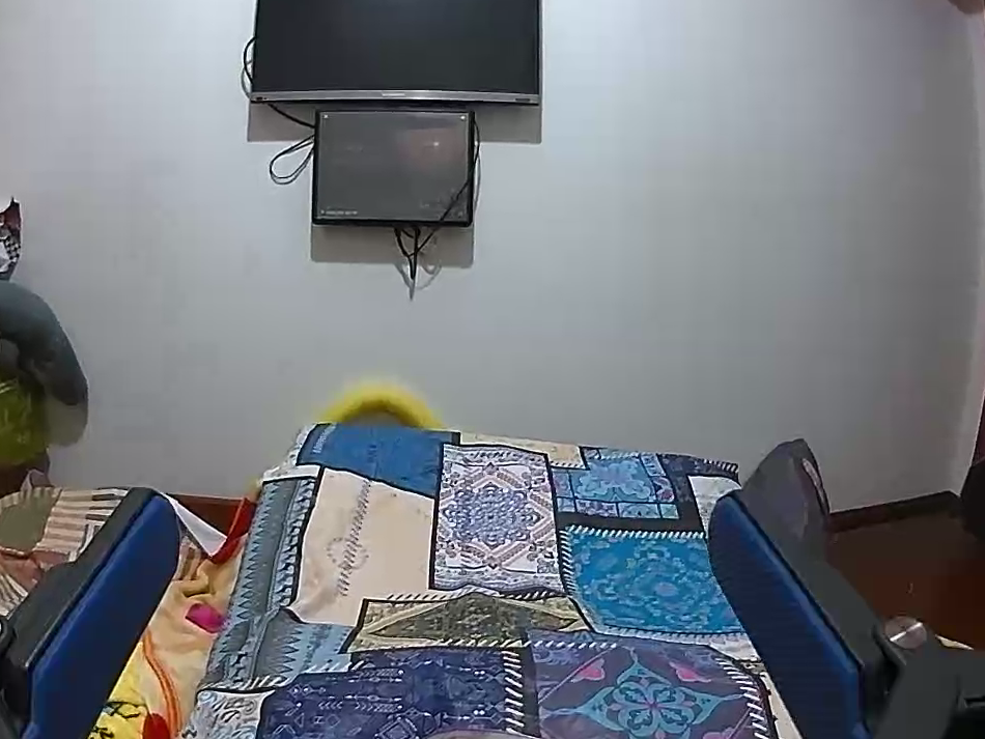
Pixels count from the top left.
### If someone slid the black TV over to the smaller dark screen, would it travel up or down in the frame?
A. up B. down
B

### Fingers open to 0.2 meters. Is the smaller dark screen too wide for them?
A. Yes B. No
A

